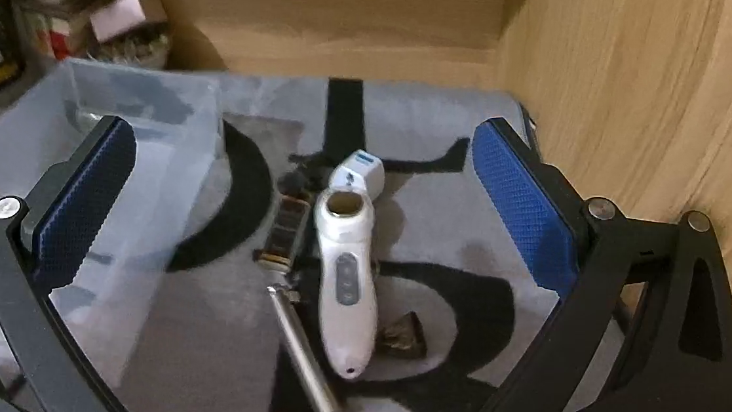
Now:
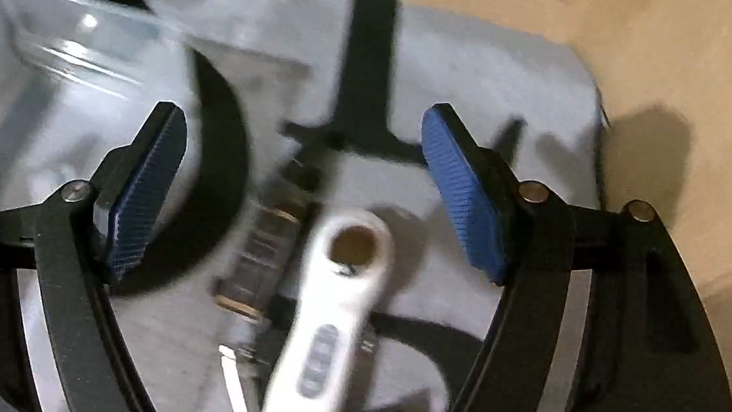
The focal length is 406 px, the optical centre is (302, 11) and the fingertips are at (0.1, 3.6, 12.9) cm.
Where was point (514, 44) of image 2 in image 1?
[454, 94]
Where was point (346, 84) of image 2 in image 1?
[330, 131]
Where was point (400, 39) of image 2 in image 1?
[367, 102]
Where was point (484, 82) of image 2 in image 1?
[435, 121]
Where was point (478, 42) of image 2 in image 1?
[427, 97]
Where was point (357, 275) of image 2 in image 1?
[355, 216]
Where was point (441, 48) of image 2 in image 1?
[399, 104]
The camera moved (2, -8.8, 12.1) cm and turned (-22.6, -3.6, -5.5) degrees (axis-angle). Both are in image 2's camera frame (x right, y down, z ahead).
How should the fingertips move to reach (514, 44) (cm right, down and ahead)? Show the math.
Same point in image 1: (454, 94)
Lens distortion: noticeable, but triangulation still works here
Corrected for the turn = (454, 94) rotated by (22.6, 3.6, 5.5) degrees = (481, -52)
Parallax in y = -52 - 44 = -96 px
Pixels from centre = -52 - 11 = -63 px
Depth = (focal length * move down - pixels from centre * move ahead) / parallax = (406 * (-8.8) - (-63) * 12.1) / (-96) = (-3572.8 - (-762.3)) / (-96) = -2810.5 / (-96) = 29.3 cm
Right of the camera ≈ 17.0 cm
Down from the camera ≈ 2.7 cm
Offset = (right, down, depth) - fingertips = (17.0, 2.7, 29.3) - (0.1, 3.6, 12.9) = (16.9, -0.9, 16.4) cm
Is that point where the fingertips would close? no
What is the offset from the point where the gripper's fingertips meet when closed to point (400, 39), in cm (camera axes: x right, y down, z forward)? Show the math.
Same point in image 1: (367, 102)
Lens distortion: small
Corrected for the turn = (367, 102) rotated by (22.6, 3.6, 5.5) degrees = (391, -53)
Parallax in y = -53 - 39 = -92 px
Pixels from centre = -53 - 11 = -64 px
Depth = (focal length * move down - pixels from centre * move ahead) / parallax = (406 * (-8.8) - (-64) * 12.1) / (-92) = (-3572.8 - (-774.4)) / (-92) = -2798.4 / (-92) = 30.4 cm
Right of the camera ≈ 7.5 cm
Down from the camera ≈ 2.2 cm
Offset = (right, down, depth) - fingertips = (7.5, 2.2, 30.4) - (0.1, 3.6, 12.9) = (7.4, -1.4, 17.5) cm
Is that point where the fingertips would close? no
